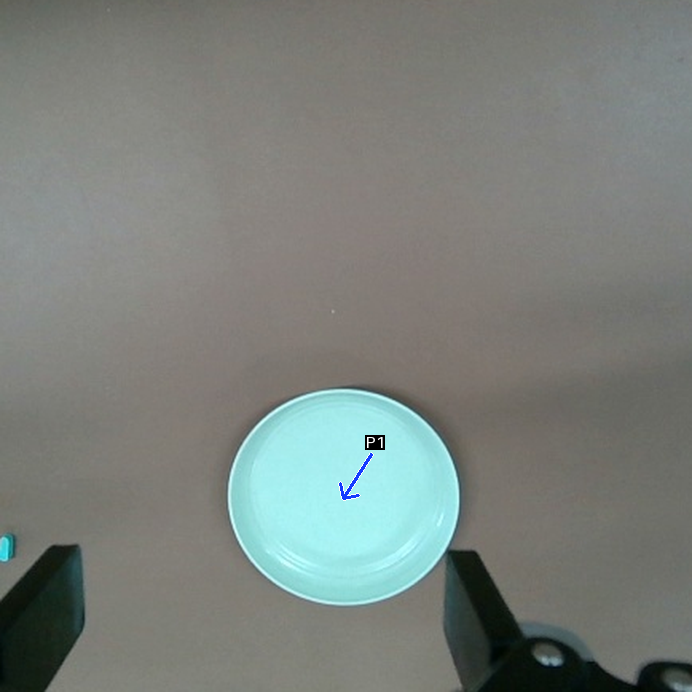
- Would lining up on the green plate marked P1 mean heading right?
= yes
